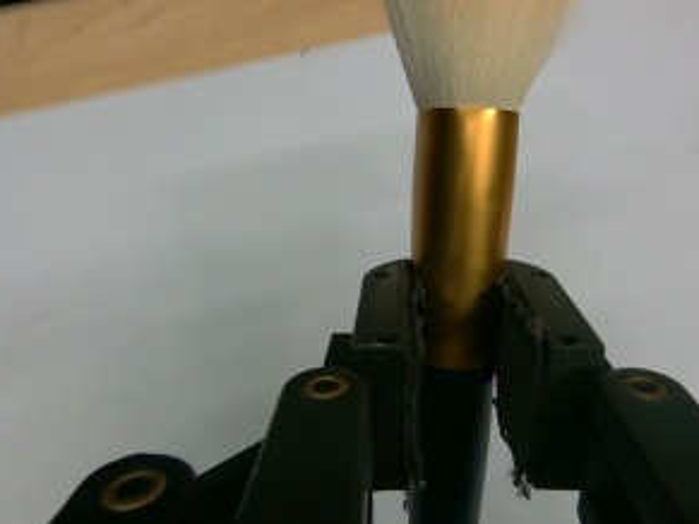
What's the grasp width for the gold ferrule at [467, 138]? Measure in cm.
1.5 centimeters
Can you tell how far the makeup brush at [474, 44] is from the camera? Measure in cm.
7.3 centimeters
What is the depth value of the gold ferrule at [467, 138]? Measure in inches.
3.0 inches
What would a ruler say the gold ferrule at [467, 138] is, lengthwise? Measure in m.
0.042 meters
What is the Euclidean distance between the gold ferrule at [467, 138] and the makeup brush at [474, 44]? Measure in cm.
1.3 centimeters
